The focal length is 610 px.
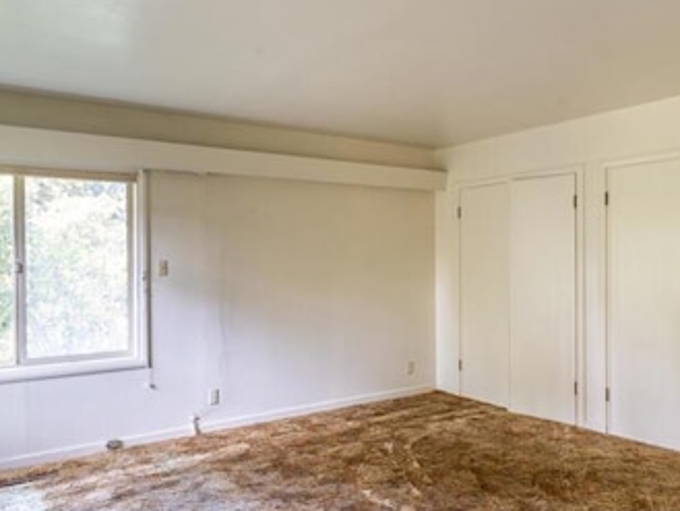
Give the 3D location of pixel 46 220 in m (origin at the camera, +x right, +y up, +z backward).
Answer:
(-1.93, 0.23, -3.97)

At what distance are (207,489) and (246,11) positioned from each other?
2.48 metres

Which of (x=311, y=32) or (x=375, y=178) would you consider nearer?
(x=311, y=32)

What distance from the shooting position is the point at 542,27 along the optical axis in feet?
9.28

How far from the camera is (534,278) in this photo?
488cm

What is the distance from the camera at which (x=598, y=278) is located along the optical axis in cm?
444

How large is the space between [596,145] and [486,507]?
270 centimetres

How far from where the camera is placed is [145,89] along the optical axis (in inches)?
151

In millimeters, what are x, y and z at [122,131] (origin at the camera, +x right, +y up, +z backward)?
(-1498, 853, -4186)

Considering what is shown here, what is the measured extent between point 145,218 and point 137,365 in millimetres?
1022

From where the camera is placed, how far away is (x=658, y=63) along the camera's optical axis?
3348mm

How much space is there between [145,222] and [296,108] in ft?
4.34

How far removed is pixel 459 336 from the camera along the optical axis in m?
5.58

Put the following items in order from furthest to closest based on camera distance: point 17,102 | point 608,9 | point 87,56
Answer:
point 17,102 > point 87,56 > point 608,9

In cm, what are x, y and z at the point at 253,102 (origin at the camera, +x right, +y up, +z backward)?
(-59, 103, -414)

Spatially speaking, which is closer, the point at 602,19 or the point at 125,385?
the point at 602,19

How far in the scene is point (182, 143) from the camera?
4.37 m

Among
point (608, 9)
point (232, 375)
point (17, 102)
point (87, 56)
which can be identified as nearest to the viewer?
point (608, 9)

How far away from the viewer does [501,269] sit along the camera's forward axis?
518cm

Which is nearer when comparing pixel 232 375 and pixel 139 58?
pixel 139 58

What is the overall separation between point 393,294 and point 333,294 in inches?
25.6

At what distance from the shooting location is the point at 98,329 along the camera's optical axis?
13.7ft

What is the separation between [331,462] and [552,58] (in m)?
2.65
